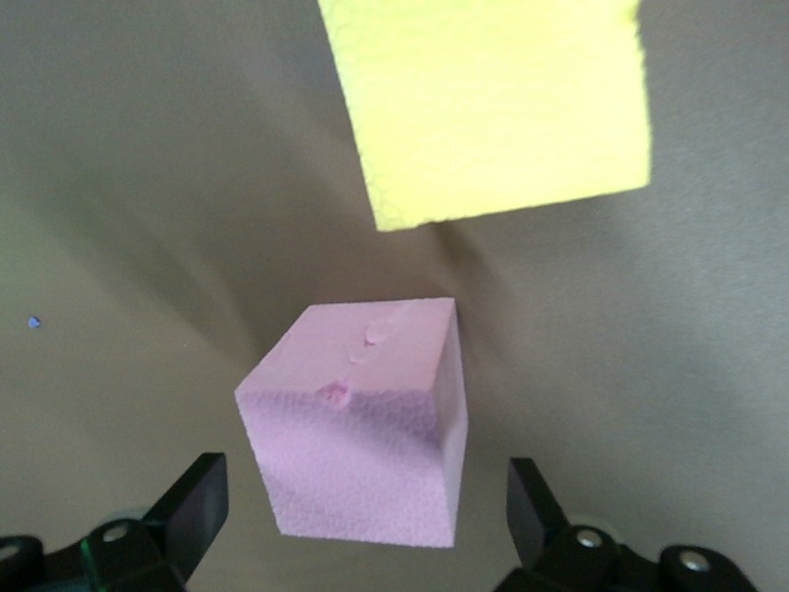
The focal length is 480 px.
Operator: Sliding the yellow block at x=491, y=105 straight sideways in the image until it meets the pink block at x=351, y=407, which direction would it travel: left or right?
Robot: Left.
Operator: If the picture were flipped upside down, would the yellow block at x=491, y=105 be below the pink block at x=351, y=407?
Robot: Yes.
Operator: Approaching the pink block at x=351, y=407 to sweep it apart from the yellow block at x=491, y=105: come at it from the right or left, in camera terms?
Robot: Right.
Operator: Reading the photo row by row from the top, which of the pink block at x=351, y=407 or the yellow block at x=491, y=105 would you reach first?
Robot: The yellow block.
